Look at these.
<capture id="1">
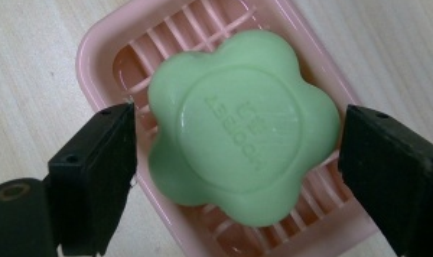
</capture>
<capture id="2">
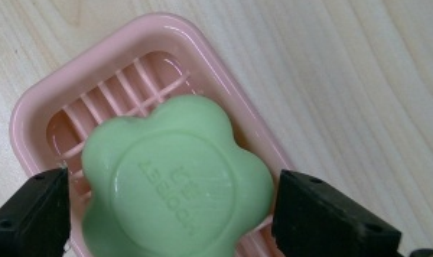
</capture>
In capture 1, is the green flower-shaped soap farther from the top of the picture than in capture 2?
No
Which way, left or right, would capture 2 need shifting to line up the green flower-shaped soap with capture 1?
Right
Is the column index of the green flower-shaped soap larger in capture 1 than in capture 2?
Yes
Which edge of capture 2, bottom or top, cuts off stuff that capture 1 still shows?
Bottom
